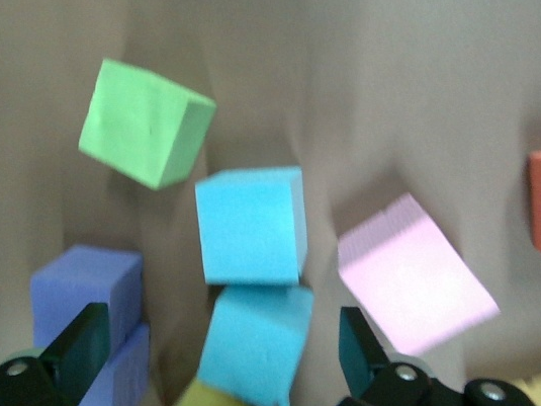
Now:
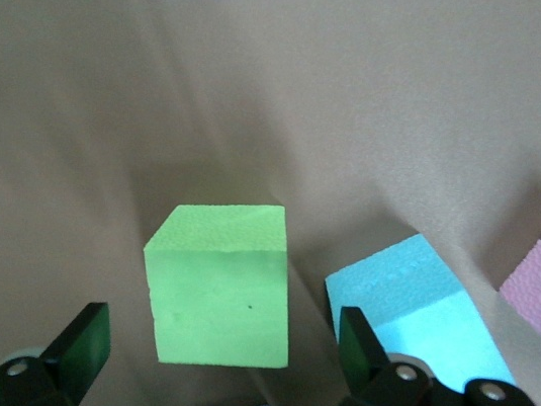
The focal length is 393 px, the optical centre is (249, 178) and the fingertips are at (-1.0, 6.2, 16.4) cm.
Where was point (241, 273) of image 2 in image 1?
[154, 105]
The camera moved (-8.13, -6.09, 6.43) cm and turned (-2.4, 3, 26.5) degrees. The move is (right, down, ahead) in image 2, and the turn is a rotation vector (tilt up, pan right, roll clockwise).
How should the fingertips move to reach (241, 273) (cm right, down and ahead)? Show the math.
Same point in image 1: (154, 105)
Lens distortion: small
Without the rotation = (154, 105) rotated by (2.4, -3, -26.5) degrees = (105, 143)
Shift in x = 105 - 241 = -136 px
Pixels from centre = 105 - 249 = -144 px
Depth = (focal length * move right - pixels from centre * move ahead) / shift = (393 * (-8.13) - (-144) * 6.43) / (-136) = (-3195.09 - (-925.92)) / (-136) = -2269.17 / (-136) = 16.7 cm
Right of the camera = (x - centre x) * depth / focal length = (241 - 249) * 16.7 / 393 = -0.3 cm
Down from the camera = (y - centre y) * depth / focal length = (273 - 178) * 16.7 / 393 = 4.0 cm
From the fingertips = (right, down, depth) - fingertips = (-0.3, 4.0, 16.7) - (-1.0, 6.2, 16.4) = (0.7, -2.2, 0.3) cm
Between the fingers? no
